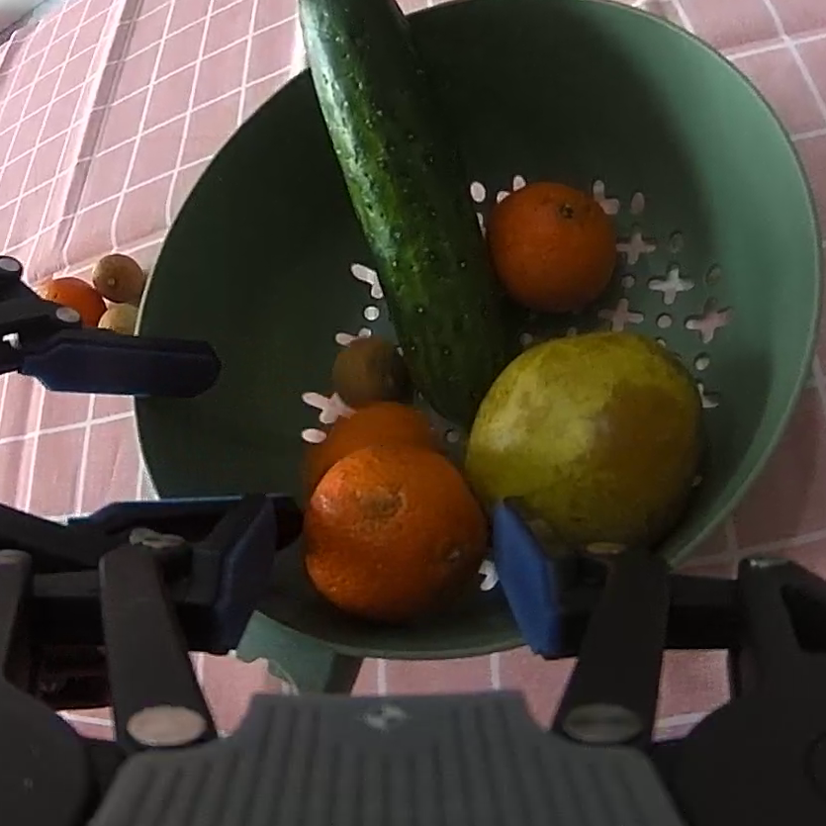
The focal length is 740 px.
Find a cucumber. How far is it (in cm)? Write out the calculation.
Location: (400, 162)
Endpoints: (353, 205), (462, 169)
Apparent span = √((462 − 353)² + (205 − 169)²) = 115 px
True span ≈ 3.5 cm
Distance = focal length × true span ÷ apparent span = 740 × 3.5 ÷ 115 = 22.5 cm
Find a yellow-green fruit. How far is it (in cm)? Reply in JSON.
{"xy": [587, 430], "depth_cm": 17.2}
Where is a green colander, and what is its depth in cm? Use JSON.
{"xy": [587, 91], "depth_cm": 23.0}
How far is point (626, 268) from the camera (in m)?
0.25
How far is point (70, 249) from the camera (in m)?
0.40
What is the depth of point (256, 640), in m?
0.16
